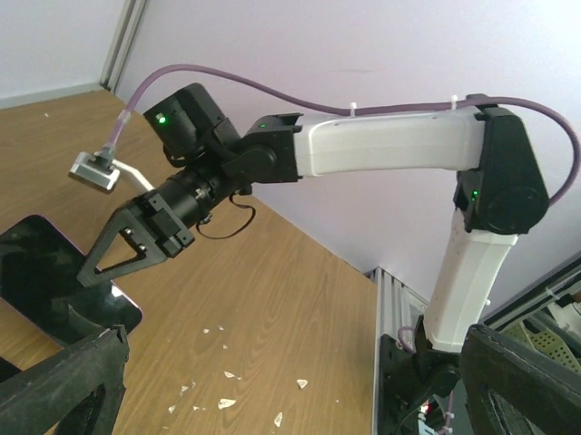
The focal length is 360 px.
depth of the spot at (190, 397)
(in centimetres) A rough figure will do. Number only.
38

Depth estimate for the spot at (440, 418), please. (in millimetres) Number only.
578

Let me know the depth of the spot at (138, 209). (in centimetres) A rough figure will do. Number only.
35

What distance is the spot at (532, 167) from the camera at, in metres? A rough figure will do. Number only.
0.32

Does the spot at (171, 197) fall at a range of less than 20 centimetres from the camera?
nope

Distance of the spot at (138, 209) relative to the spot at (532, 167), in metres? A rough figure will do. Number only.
0.37

